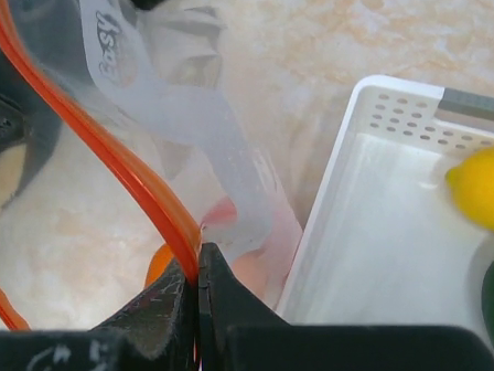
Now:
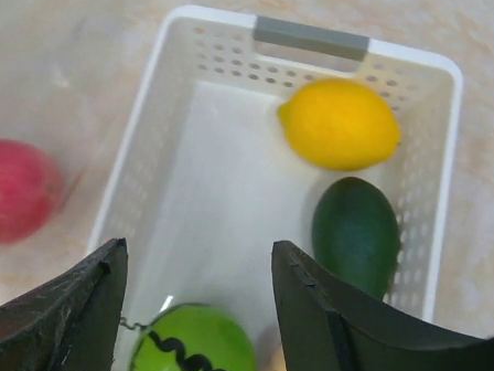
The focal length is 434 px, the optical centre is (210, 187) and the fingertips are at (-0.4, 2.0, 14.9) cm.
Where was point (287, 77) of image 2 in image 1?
[461, 141]
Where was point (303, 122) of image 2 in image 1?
[477, 186]
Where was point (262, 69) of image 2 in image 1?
[437, 131]
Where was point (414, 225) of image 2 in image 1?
out of view
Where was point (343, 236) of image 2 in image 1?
out of view
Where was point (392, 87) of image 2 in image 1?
out of view
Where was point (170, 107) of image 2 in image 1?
[343, 162]
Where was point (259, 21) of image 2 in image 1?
[447, 93]
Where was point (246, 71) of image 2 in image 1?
[419, 132]
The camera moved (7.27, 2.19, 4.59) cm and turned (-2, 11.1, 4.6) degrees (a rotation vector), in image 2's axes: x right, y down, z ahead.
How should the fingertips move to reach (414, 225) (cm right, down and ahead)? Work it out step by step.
Match in image 1: out of view, so can't triangulate
Depth ≈ 29.2 cm
Right of the camera = (x - centre x) × depth / focal length = (414 - 210) × 29.2 / 434 = 13.7 cm
Down from the camera = (y - centre y) × depth / focal length = (225 - 187) × 29.2 / 434 = 2.6 cm
Offset = (right, down, depth) - fingertips = (13.7, 2.6, 29.2) - (-0.4, 2.0, 14.9) = (14.1, 0.6, 14.3) cm
Between the fingers? no
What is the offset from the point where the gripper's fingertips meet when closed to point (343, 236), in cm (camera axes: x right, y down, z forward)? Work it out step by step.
Match in image 1: out of view, so can't triangulate
Depth ≈ 29.1 cm
Right of the camera = (x - centre x) × depth / focal length = (343 - 210) × 29.1 / 434 = 8.9 cm
Down from the camera = (y - centre y) × depth / focal length = (236 - 187) × 29.1 / 434 = 3.3 cm
Offset = (right, down, depth) - fingertips = (8.9, 3.3, 29.1) - (-0.4, 2.0, 14.9) = (9.3, 1.3, 14.2) cm
Between the fingers? no
